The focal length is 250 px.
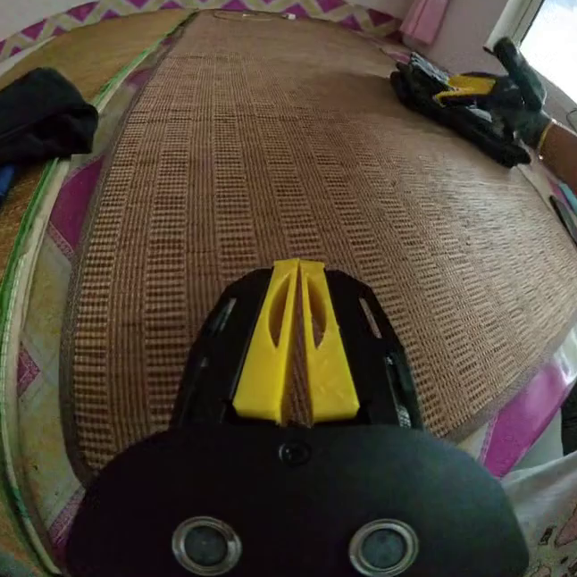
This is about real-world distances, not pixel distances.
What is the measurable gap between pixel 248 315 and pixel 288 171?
254 millimetres

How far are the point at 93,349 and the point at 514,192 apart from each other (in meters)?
0.79

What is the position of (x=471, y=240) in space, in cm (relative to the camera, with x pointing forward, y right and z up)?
(30.8, 26.9, 6.5)

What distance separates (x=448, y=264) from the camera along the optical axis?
27.7 centimetres

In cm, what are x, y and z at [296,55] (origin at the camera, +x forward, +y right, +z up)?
(52.0, 1.0, 65.0)

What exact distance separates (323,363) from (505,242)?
1.471 feet

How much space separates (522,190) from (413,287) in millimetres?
556

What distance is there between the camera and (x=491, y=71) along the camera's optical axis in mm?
800

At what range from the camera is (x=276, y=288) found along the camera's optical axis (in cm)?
10.4

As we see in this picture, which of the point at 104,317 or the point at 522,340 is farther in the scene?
the point at 522,340

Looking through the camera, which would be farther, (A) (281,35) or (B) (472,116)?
(A) (281,35)

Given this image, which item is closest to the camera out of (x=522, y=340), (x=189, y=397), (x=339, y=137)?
(x=189, y=397)

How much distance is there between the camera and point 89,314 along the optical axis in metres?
0.18

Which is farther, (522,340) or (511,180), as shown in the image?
(511,180)

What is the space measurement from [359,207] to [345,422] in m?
0.27

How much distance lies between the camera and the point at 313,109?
1.235 feet

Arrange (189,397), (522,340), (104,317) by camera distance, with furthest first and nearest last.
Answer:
(522,340)
(104,317)
(189,397)

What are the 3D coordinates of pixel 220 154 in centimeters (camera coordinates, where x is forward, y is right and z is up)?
(28.8, -9.0, 16.9)

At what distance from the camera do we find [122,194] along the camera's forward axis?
23.6 centimetres

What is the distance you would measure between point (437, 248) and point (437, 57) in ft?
6.21

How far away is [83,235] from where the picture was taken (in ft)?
0.68

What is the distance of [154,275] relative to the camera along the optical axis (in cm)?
21.0

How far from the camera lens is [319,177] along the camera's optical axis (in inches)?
11.75
